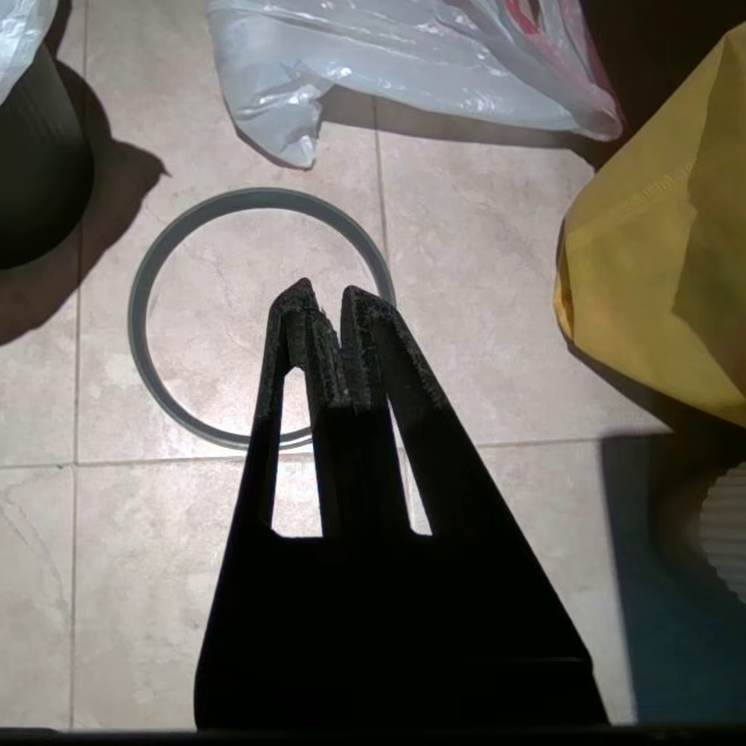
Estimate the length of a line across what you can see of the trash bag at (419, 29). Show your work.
True size ≈ 34.5 cm
Opposite edges: (214, 49), (581, 15)
Size in pixels = √((581 - 214)² + (49 - 15)²) = 369 px
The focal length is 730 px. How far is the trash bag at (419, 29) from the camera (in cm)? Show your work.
Distance from the camera = focal length × true size / size in pixels = 730 × 34.5 / 369 = 68.3 cm
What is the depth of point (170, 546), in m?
0.646
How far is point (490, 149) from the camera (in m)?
0.721
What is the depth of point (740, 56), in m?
0.439
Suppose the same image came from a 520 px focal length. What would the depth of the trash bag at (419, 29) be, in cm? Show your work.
Distance from the camera = focal length × true size / size in pixels = 520 × 34.5 / 369 = 48.6 cm
